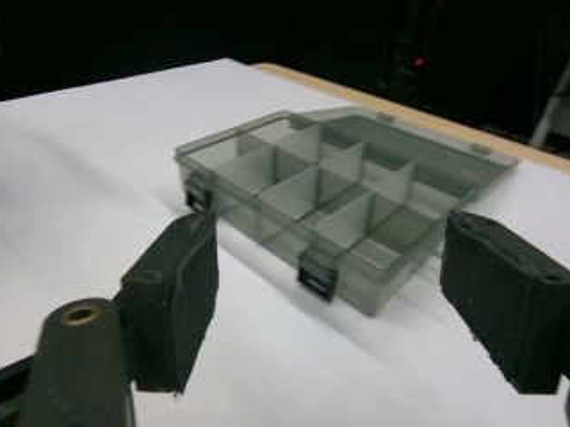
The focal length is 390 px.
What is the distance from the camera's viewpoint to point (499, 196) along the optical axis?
34.5 centimetres

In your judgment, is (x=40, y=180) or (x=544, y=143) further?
(x=544, y=143)

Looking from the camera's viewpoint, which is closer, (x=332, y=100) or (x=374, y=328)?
(x=374, y=328)

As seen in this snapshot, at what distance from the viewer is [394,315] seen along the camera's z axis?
23.2 cm

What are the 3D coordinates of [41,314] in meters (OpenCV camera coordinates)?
(-0.140, 0.058, 0.226)

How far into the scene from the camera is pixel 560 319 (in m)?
0.066

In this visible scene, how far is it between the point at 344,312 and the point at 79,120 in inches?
14.85

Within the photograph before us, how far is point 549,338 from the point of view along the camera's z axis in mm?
67

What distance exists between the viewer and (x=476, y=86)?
5.415 feet

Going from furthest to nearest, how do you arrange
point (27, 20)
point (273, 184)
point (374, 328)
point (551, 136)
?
1. point (551, 136)
2. point (27, 20)
3. point (273, 184)
4. point (374, 328)

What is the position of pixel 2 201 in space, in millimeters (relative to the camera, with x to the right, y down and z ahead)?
(-224, -9, 313)

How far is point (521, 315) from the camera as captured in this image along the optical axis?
0.070m

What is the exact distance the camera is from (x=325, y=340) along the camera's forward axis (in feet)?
0.712

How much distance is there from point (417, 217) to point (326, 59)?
1.787 m

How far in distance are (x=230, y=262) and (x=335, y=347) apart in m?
0.093

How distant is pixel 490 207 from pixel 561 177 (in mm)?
112

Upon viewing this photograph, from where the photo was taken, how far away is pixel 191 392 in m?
0.191
